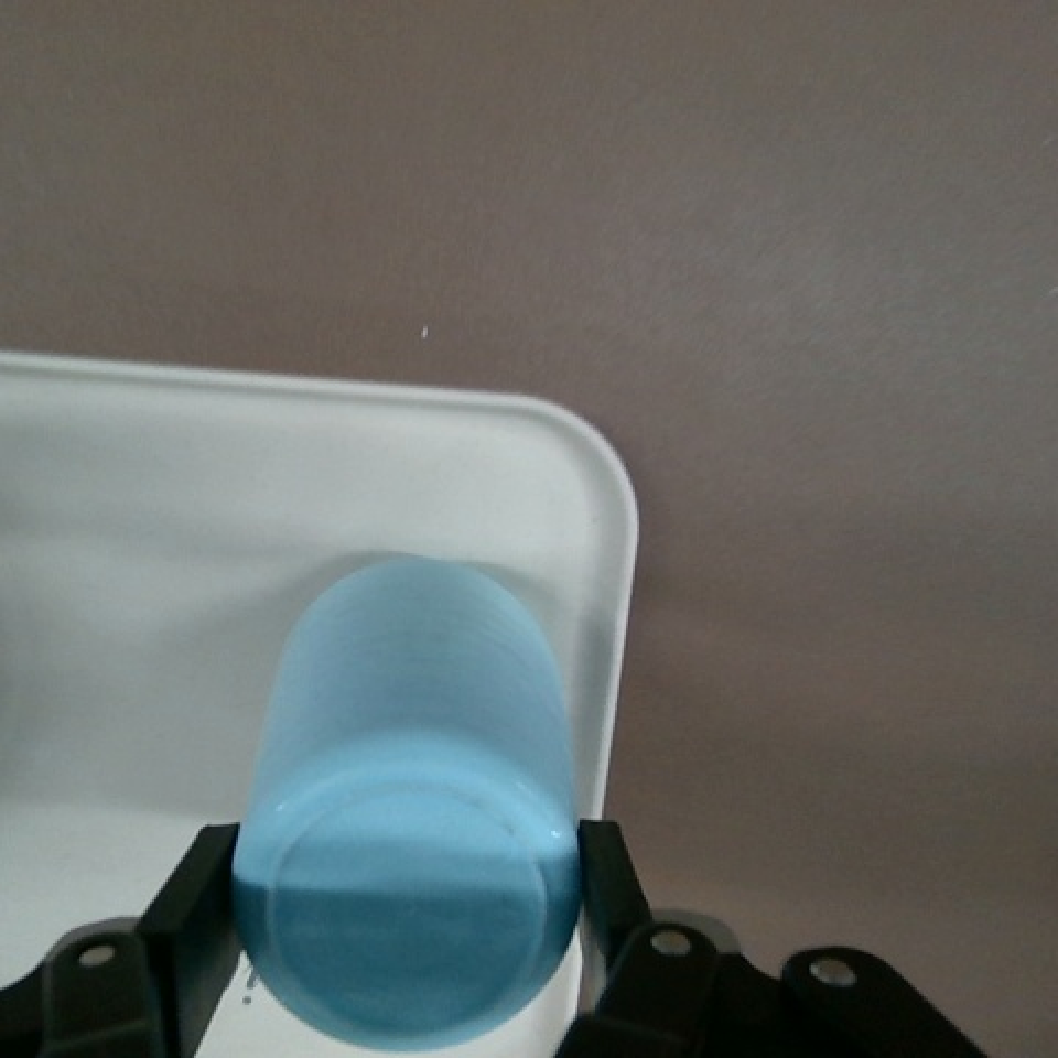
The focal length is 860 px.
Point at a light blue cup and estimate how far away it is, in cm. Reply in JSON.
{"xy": [406, 827], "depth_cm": 12.5}
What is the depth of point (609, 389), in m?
0.22
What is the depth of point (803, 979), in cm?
10.3
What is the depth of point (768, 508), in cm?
22.5
